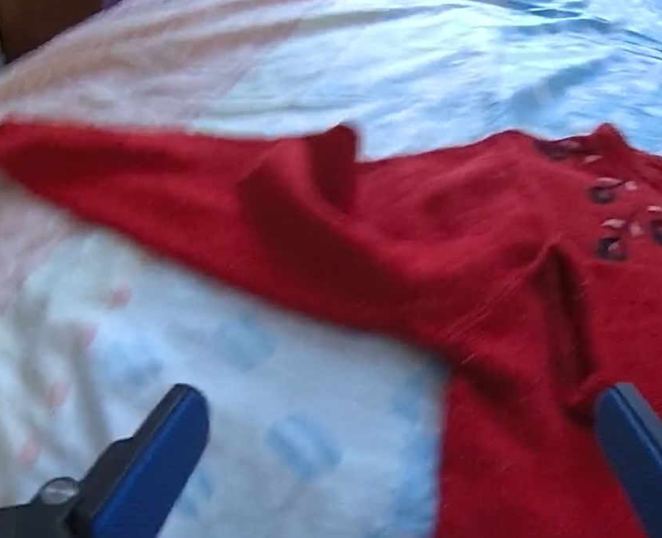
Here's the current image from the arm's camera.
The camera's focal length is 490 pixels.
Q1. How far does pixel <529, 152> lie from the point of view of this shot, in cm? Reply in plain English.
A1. The estimated depth of pixel <529, 152> from the camera is 30.5cm.

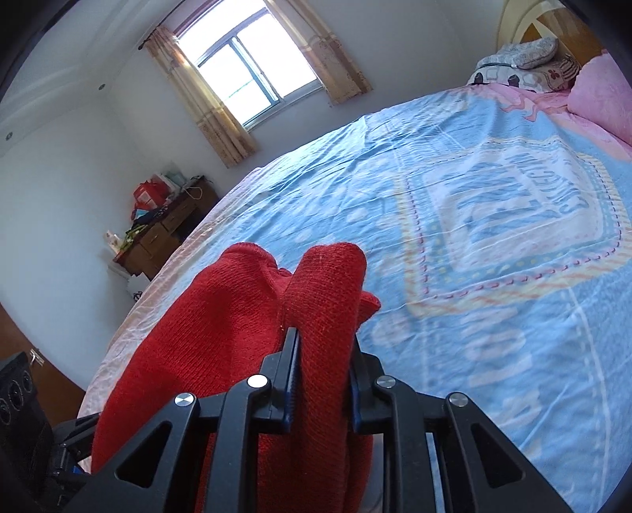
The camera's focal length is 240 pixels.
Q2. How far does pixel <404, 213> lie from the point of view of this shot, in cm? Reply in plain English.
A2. The estimated depth of pixel <404, 213> from the camera is 26.9cm.

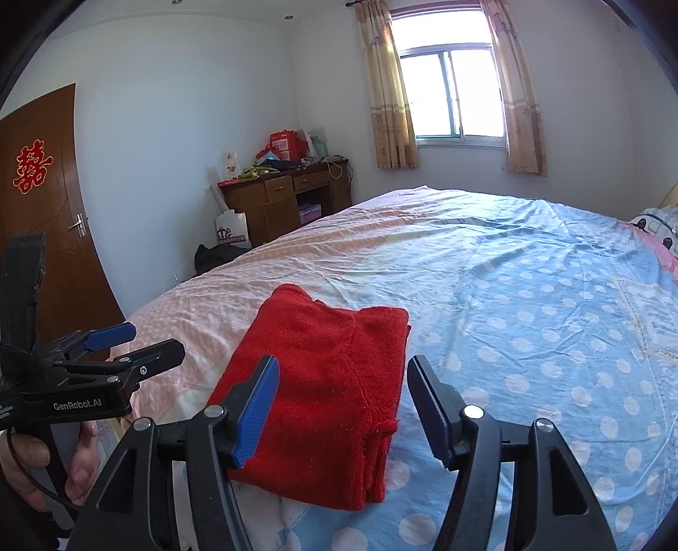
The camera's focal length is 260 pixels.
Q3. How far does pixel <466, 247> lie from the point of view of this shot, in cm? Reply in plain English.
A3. The estimated depth of pixel <466, 247> from the camera is 54.8cm.

